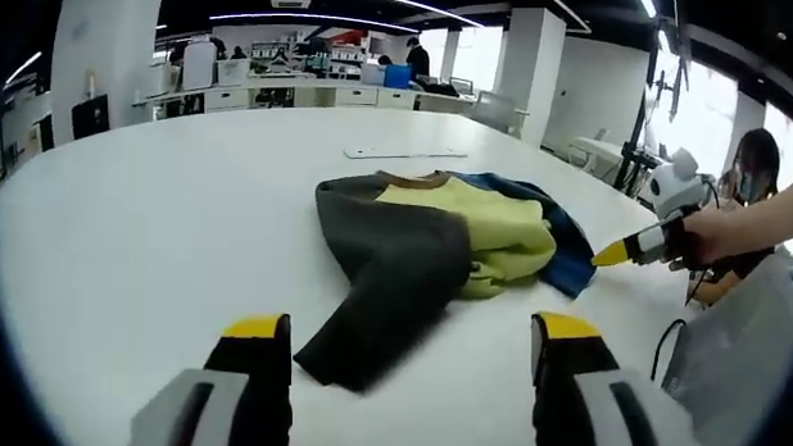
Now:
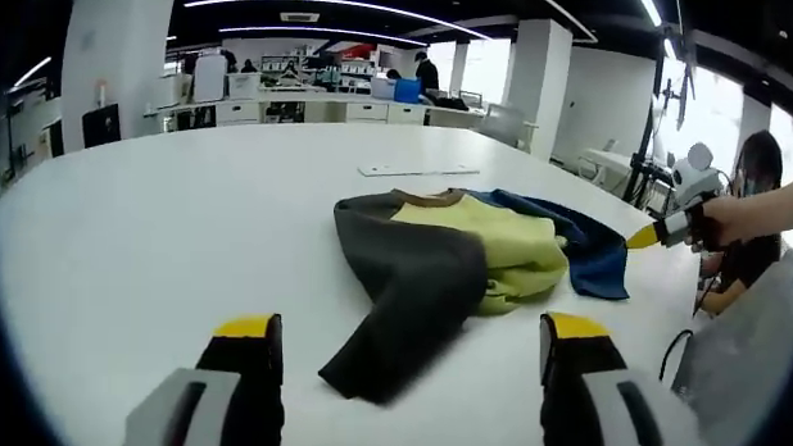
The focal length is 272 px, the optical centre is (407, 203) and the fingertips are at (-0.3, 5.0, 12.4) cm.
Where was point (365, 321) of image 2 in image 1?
[342, 304]
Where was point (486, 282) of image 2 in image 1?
[471, 264]
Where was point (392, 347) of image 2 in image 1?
[371, 331]
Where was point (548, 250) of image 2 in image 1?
[535, 232]
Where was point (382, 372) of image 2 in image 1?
[362, 356]
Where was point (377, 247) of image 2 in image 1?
[359, 230]
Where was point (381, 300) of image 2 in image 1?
[359, 283]
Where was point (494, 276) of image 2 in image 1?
[479, 258]
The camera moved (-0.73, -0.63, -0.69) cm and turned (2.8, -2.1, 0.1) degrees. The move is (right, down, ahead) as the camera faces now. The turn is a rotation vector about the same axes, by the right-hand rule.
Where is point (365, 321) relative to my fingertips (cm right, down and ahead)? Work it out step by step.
Same point in image 1: (342, 304)
Lens distortion: small
Without the rotation = (342, 304) rotated by (-2.8, 2.1, -0.1) degrees = (351, 319)
Parallax in x = 351 - 365 = -14 px
Pixels from centre = 351 - 407 = -56 px
Depth = (focal length * move right - pixels from centre * move ahead) / parallax = (272 * (-0.73) - (-56) * (-0.69)) / (-14) = (-198.56 - 38.64) / (-14) = -237.2 / (-14) = 16.9 cm
Right of the camera: about -2.9 cm
Down from the camera: about 8.0 cm
From the fingertips = (right, down, depth) - fingertips = (-2.9, 8.0, 16.9) - (-0.3, 5.0, 12.4) = (-2.6, 3.0, 4.5) cm
Would the fingertips close on that exact spot? no
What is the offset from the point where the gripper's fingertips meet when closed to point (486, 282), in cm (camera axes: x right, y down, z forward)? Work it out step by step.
Same point in image 1: (471, 264)
Lens distortion: small
Without the rotation = (471, 264) rotated by (-2.8, 2.1, -0.1) degrees = (483, 279)
Parallax in x = 483 - 486 = -3 px, too small to triangulate
Estimated depth: about 21.8 cm
Right of the camera: about 6.8 cm
Down from the camera: about 6.8 cm
From the fingertips = (right, down, depth) - fingertips = (6.8, 6.8, 21.8) - (-0.3, 5.0, 12.4) = (7.1, 1.8, 9.4) cm
Would the fingertips close on that exact spot? no
